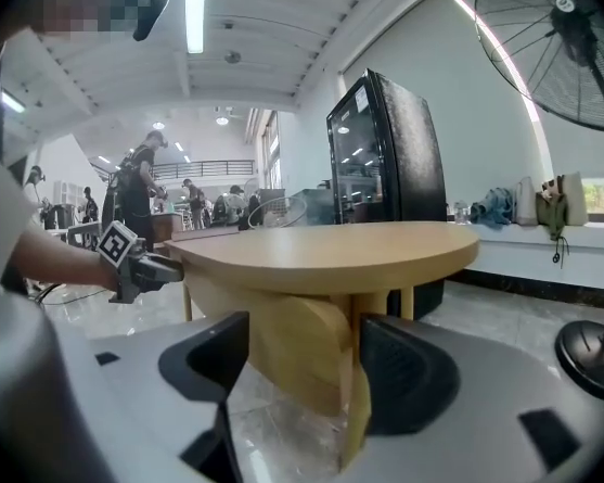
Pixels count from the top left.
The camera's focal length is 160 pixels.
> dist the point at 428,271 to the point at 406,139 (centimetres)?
It's about 65.1 centimetres.
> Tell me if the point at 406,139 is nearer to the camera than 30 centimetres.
no
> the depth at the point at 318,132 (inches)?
Roughly 84.8 inches from the viewpoint.
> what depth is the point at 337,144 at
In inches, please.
Approximately 28.6 inches.
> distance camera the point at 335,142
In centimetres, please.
Maybe 73.7 centimetres.
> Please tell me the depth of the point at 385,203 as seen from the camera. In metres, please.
0.520 metres, roughly.
